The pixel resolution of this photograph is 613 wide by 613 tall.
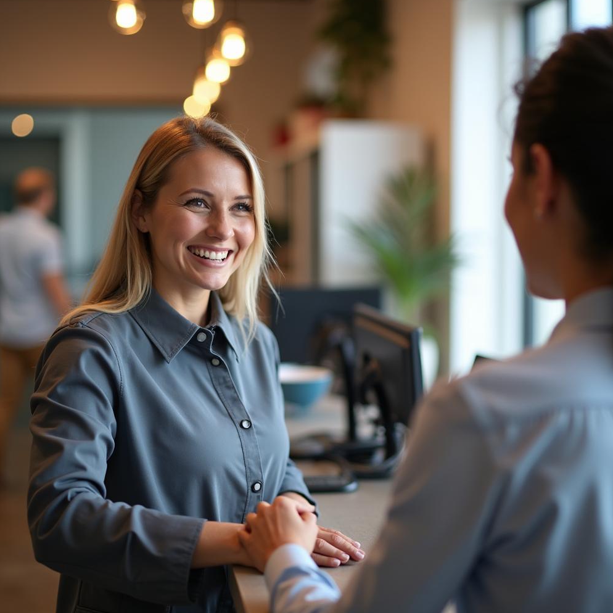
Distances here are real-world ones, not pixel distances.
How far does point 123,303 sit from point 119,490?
33cm

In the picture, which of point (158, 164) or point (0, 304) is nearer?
point (158, 164)

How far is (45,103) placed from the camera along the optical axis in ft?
23.1

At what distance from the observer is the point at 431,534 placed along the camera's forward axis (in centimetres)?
78

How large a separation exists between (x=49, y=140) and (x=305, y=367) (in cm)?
766

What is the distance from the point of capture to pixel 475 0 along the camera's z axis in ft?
13.5

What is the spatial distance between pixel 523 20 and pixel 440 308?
154 cm

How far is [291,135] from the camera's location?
20.5 feet

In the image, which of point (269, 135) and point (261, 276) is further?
point (269, 135)

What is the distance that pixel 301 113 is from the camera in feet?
19.0

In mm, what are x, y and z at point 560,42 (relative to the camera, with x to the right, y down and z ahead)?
(259, -269, 838)

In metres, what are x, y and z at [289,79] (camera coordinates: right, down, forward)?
(-0.15, -1.99, 7.20)

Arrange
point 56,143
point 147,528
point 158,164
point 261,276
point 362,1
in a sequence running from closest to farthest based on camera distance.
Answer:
point 147,528
point 158,164
point 261,276
point 362,1
point 56,143

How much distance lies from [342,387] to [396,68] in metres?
2.97

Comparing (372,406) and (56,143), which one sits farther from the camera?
(56,143)

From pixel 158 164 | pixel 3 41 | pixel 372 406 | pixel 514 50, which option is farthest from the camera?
pixel 3 41

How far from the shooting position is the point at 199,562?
121 cm

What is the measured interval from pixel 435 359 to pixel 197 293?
285 cm

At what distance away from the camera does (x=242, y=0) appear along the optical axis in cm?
699

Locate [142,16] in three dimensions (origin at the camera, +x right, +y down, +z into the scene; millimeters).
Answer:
(-702, -1241, 3519)

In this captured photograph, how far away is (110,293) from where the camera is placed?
1.53m

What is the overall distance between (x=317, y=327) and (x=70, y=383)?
76.8 inches

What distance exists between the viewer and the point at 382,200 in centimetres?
459
